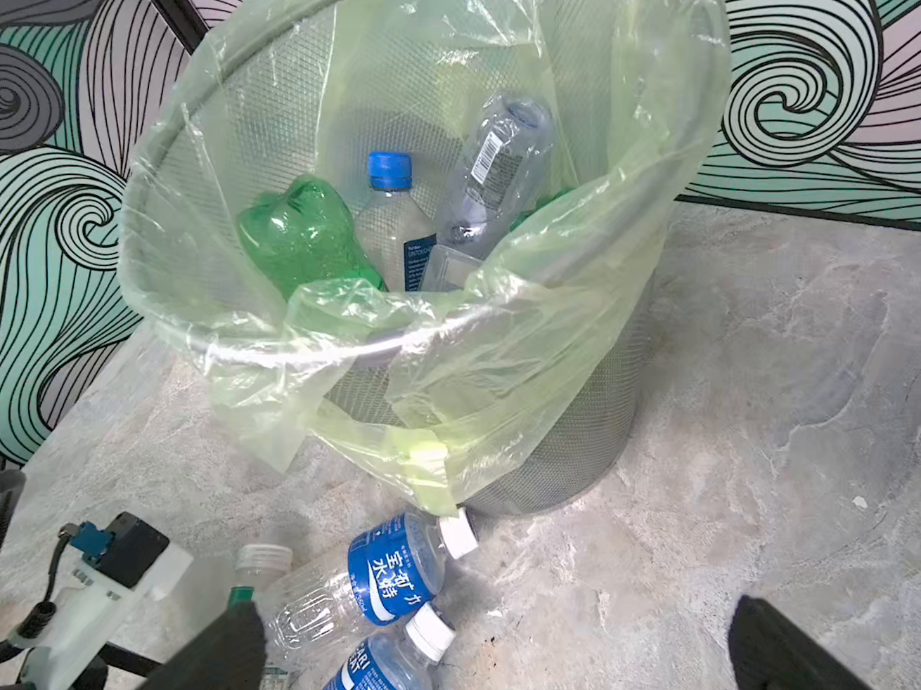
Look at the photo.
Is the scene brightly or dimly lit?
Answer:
The scene is brightly lit.
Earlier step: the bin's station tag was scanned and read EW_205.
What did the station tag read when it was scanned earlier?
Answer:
EW_205
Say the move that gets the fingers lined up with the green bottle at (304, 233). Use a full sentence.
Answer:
In the plane at right angles to the fingers, the tool must move to align with the green bottle at (304, 233) by 10.4 centimetres to the left and 2.4 centimetres up.
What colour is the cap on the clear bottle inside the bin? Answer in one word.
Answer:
Blue
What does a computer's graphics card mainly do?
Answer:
It renders images for the display.
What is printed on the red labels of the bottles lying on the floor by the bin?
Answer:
The labels aren't red; they're blue with white writing.
